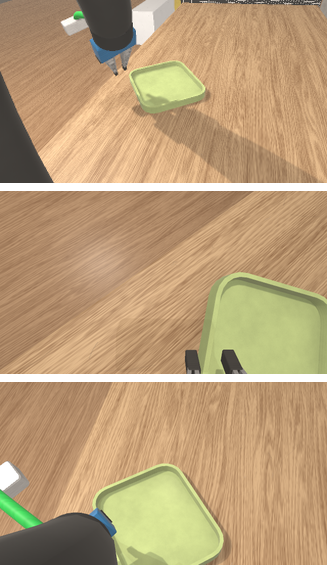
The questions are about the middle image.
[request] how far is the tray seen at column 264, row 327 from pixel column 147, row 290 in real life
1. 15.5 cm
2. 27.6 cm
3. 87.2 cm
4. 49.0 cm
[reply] 1. 15.5 cm
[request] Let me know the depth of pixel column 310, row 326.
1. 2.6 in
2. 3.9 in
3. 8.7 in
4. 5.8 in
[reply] 3. 8.7 in
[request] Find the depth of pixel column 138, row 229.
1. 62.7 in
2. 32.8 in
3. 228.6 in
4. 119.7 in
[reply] 2. 32.8 in
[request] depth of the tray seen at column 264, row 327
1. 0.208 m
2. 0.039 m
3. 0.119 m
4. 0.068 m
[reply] 1. 0.208 m
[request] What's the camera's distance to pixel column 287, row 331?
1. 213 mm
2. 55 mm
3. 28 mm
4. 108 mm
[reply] 1. 213 mm
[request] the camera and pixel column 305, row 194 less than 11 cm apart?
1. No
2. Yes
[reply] 1. No
